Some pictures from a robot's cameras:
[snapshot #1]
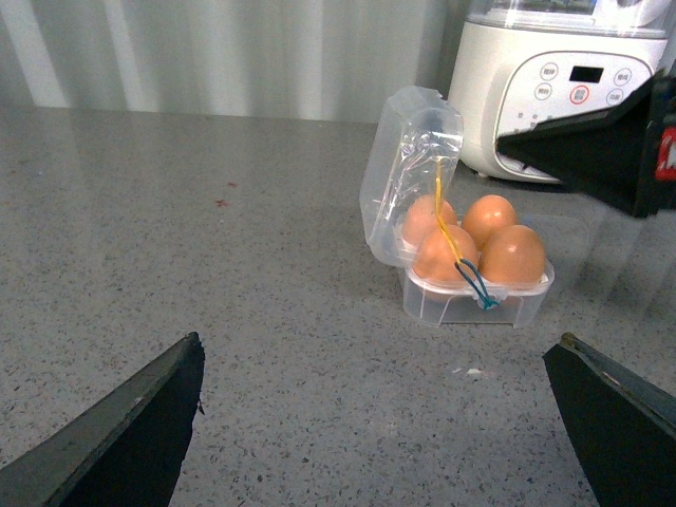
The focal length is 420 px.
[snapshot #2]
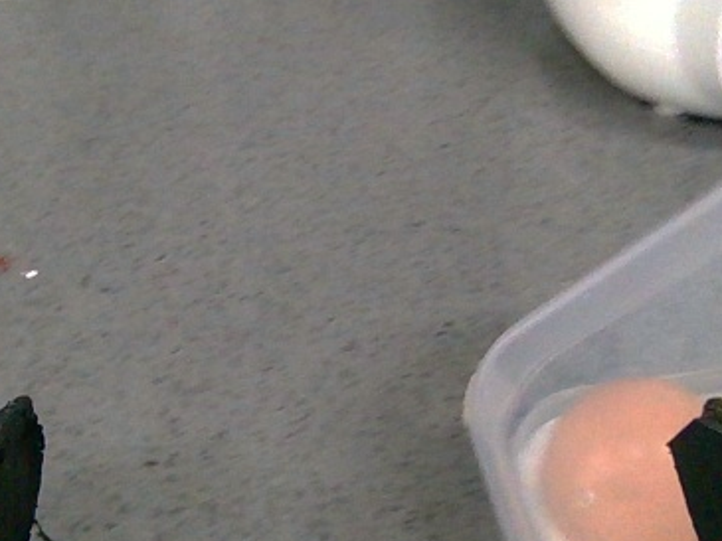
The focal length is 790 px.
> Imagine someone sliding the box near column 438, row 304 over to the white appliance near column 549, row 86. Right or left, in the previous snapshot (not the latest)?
right
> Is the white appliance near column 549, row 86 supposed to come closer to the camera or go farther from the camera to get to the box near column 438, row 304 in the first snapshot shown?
closer
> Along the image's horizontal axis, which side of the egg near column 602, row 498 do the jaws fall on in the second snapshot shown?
left
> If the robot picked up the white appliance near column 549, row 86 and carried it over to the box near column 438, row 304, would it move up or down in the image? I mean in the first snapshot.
down
